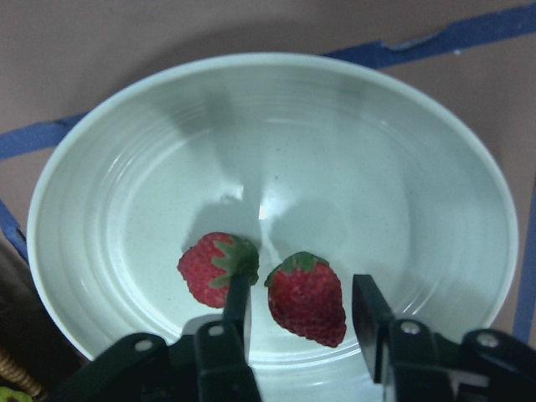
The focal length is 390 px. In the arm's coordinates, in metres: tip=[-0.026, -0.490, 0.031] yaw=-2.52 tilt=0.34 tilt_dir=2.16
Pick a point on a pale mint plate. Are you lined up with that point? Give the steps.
Pale mint plate: pixel (293, 152)
Where the gripper would land: (302, 294)
Error right in the image: about -0.003 m
Error up in the image: about 0.053 m
Image right, in the arm's axes = (cos(yaw), sin(yaw)) = (cos(-2.52), sin(-2.52)) = (-0.813, -0.582)
Image up, in the arm's axes = (-sin(yaw), cos(yaw)) = (0.582, -0.813)
Move = error right * image right + error up * image up = -0.003 * (-0.813, -0.582) + 0.053 * (0.582, -0.813) = (0.033, -0.041) m
Target = tip + move = (-0.026, -0.490) + (0.033, -0.041) = (0.007, -0.531) m
Distance to move = sqrt(0.033^2 + (-0.041)^2) = 0.053 m
Lined up (within 0.02 m)? 0.053 >= 0.02, so no
